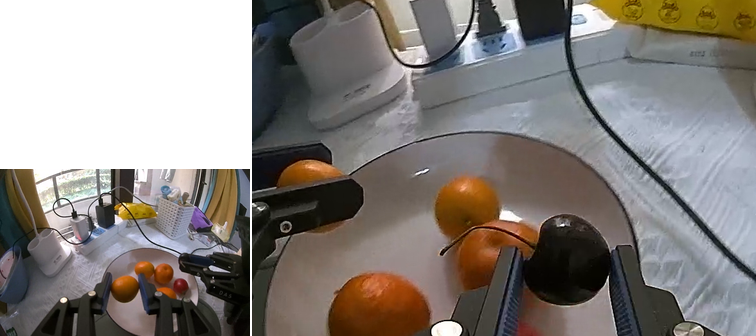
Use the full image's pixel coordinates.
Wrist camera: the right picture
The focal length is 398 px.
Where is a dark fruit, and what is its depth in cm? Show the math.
Location: (567, 261)
Opposite edges: (553, 304), (587, 221)
Span in the image = √((587 − 553)² + (304 − 221)²) = 90 px
True span ≈ 2.8 cm
Depth = focal length × true span / span in the image = 398 × 2.8 / 90 = 12.4 cm
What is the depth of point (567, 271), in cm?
11.2
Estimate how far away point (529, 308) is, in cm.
16.0
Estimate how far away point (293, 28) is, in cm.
36.9
